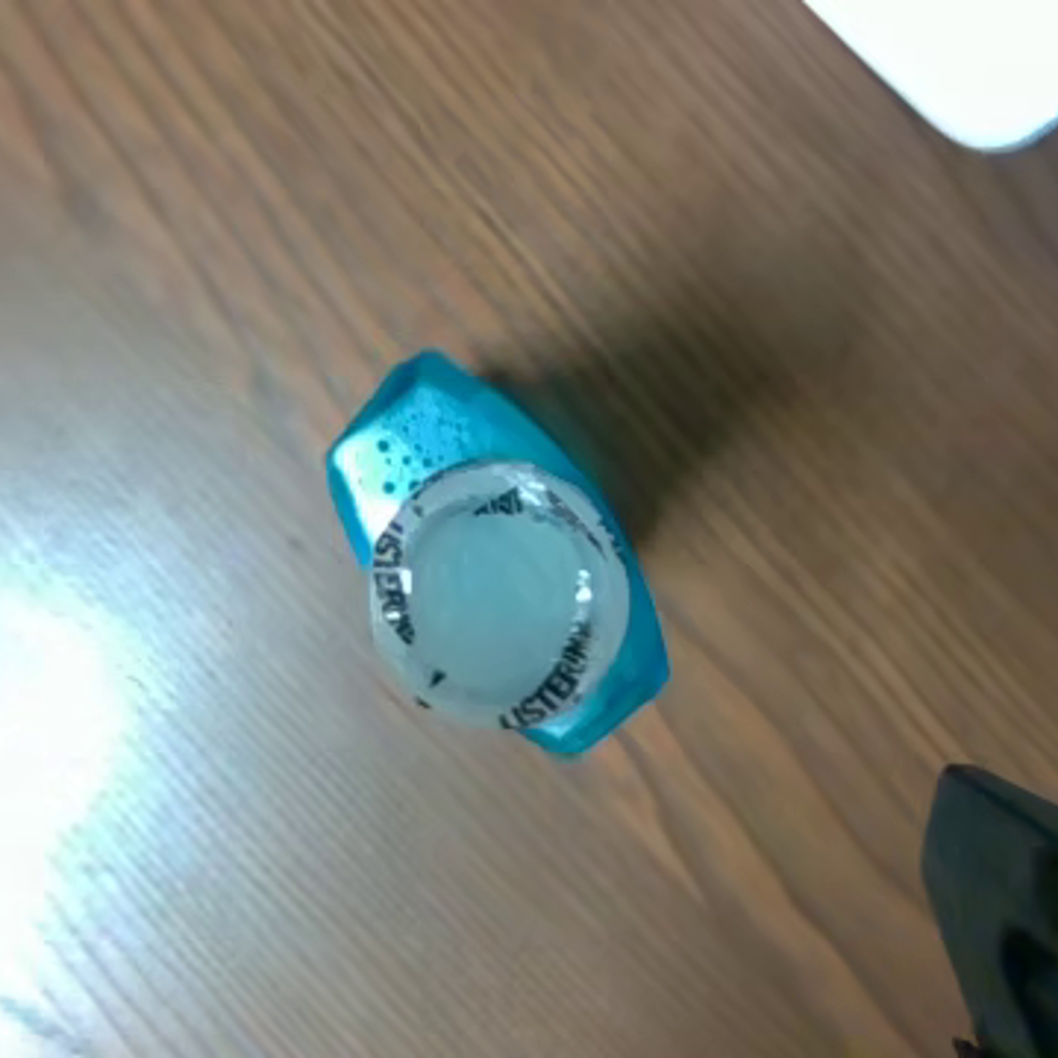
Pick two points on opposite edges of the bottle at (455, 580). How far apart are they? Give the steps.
True size ≈ 3.0 cm
Edge pixels: (374, 631), (599, 491)
Apparent size = sqrt((599 - 374)^2 + (631 - 491)^2) = 265 px
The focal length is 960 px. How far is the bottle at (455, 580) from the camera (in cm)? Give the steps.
Depth = focal length * true size / apparent size = 960 * 3.0 / 265 = 10.9 cm
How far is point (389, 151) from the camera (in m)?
0.276
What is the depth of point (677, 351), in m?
0.275
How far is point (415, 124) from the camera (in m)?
0.275
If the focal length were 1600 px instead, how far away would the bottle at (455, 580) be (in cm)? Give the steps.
Depth = focal length * true size / apparent size = 1600 * 3.0 / 265 = 18.1 cm
